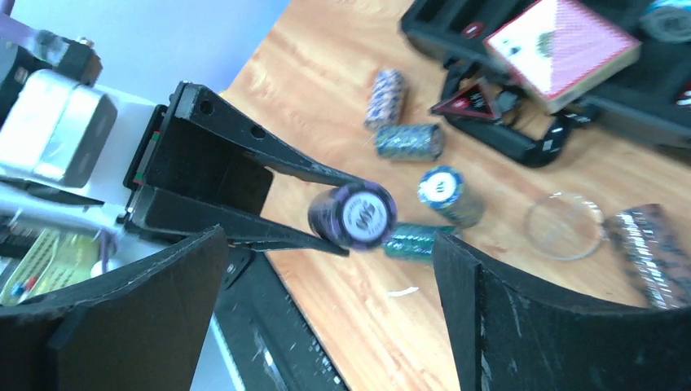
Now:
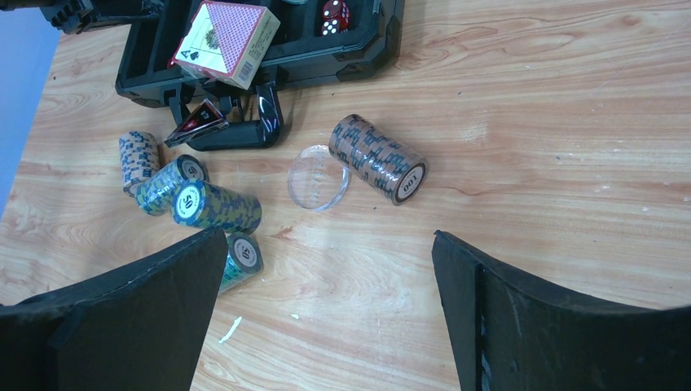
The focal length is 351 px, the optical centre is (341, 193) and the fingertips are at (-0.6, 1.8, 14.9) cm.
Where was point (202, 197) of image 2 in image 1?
[457, 193]
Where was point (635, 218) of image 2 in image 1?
out of view
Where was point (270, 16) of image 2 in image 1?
[631, 54]
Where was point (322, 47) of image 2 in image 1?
[670, 118]
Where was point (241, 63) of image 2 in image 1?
[568, 90]
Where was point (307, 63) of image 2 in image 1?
[638, 122]
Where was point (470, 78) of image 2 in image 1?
out of view
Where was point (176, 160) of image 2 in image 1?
[430, 127]
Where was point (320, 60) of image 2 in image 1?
[656, 129]
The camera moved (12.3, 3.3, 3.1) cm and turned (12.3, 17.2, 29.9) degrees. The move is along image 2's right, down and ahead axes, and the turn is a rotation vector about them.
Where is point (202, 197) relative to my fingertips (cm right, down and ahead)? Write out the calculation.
Match in image 1: (457, 193)
Lens distortion: small
With the camera's turn undone = (457, 193) rotated by (-12.3, -17.2, -29.9) degrees = (357, 235)
Shift in x = 357 - 202 = 155 px
Pixels from centre = 357 - 341 = 16 px
Depth = (focal length * move right - pixels from centre * move ahead) / shift = (351 * 12.3 - 16 * 3.1) / 155 = (4317.3 - 49.6) / 155 = 4267.7 / 155 = 27.5 cm
Right of the camera = (x - centre x) * depth / focal length = (202 - 341) * 27.5 / 351 = -10.9 cm
Down from the camera = (y - centre y) * depth / focal length = (197 - 193) * 27.5 / 351 = 0.3 cm
Offset = (right, down, depth) - fingertips = (-10.9, 0.3, 27.5) - (-0.6, 1.8, 14.9) = (-10.3, -1.5, 12.6) cm
If I closed now, would that point be between the fingertips? no
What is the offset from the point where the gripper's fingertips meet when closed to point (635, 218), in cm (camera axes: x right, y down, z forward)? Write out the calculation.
Match in image 1: out of view, so can't triangulate
Depth ≈ 20.0 cm
Right of the camera ≈ 17.0 cm
Down from the camera ≈ 1.5 cm
Offset = (right, down, depth) - fingertips = (17.0, 1.5, 20.0) - (-0.6, 1.8, 14.9) = (17.6, -0.3, 5.1) cm
If I closed now, would that point be between the fingertips? no
